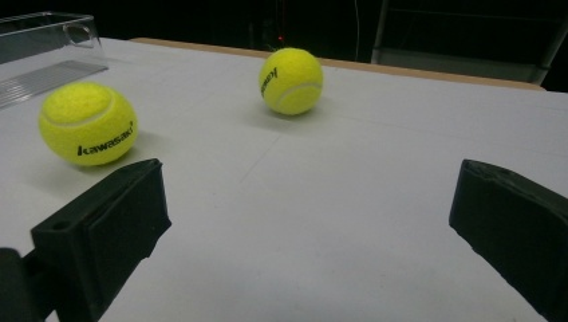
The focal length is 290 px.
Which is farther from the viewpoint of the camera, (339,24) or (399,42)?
(339,24)

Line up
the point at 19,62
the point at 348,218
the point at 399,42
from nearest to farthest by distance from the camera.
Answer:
1. the point at 348,218
2. the point at 19,62
3. the point at 399,42

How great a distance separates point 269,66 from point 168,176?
0.135m

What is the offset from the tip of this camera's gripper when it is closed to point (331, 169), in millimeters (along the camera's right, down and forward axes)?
(30, -2, 121)

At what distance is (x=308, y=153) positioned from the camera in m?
0.251

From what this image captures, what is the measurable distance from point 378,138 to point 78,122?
243 millimetres

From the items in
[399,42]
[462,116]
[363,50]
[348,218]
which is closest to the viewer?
[348,218]

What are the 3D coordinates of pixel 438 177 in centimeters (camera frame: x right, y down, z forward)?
(12.1, 1.2, 22.5)

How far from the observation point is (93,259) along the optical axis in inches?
2.29

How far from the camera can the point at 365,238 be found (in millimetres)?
178

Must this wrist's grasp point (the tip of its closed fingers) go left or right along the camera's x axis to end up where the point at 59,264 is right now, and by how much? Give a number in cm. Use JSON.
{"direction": "left", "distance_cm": 5.1}

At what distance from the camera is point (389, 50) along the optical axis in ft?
4.637

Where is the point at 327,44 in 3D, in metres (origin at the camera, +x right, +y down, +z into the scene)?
(0.252, -0.657, 1.633)

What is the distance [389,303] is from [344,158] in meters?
0.124

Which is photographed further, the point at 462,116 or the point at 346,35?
the point at 346,35

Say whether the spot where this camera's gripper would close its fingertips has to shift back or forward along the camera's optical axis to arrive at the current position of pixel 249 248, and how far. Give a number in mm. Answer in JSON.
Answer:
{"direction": "forward", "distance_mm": 59}

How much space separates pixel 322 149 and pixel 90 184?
18.7 cm

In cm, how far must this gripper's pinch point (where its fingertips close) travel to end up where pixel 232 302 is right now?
7.8

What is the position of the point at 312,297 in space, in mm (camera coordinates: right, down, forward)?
(15, 69, 148)

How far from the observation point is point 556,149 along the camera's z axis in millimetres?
257

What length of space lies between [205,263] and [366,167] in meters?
0.143

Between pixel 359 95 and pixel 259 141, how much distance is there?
0.500ft

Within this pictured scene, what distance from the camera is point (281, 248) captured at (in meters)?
0.172

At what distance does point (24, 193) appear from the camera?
8.40 inches

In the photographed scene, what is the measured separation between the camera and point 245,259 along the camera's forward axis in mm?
166

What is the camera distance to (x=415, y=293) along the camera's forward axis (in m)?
0.149

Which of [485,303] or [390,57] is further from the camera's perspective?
[390,57]
